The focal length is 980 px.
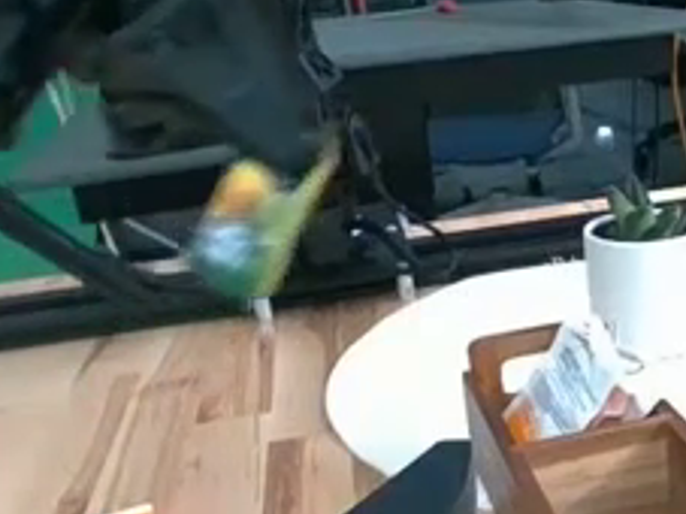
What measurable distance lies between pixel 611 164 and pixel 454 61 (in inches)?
89.90

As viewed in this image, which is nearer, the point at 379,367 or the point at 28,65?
the point at 28,65

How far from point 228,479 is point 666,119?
298.4 centimetres

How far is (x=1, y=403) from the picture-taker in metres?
0.666

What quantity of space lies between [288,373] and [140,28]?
0.314 meters

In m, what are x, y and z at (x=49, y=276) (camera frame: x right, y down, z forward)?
(-0.232, 0.018, 0.858)

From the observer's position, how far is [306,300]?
764 millimetres

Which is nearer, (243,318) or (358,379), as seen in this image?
(358,379)

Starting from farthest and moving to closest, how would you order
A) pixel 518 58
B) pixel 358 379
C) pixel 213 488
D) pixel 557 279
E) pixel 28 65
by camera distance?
pixel 518 58
pixel 557 279
pixel 358 379
pixel 213 488
pixel 28 65

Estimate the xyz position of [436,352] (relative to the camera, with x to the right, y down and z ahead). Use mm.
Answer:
(61, 61, 626)

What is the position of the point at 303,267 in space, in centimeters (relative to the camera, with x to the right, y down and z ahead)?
(-2.7, 0.9, 77.7)

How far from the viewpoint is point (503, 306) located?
0.685 m

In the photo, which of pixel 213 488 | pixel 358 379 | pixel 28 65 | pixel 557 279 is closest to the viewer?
pixel 28 65

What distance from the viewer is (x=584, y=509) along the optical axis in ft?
1.273

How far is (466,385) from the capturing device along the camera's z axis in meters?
0.460

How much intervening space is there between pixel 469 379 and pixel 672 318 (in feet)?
0.544

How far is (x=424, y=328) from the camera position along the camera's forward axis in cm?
66.9

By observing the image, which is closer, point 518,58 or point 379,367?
point 379,367

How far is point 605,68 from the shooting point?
3.484 ft

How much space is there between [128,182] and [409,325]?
402 millimetres

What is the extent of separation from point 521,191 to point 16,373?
2660 mm

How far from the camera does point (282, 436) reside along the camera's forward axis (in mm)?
553

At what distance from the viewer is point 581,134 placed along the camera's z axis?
320.6 cm
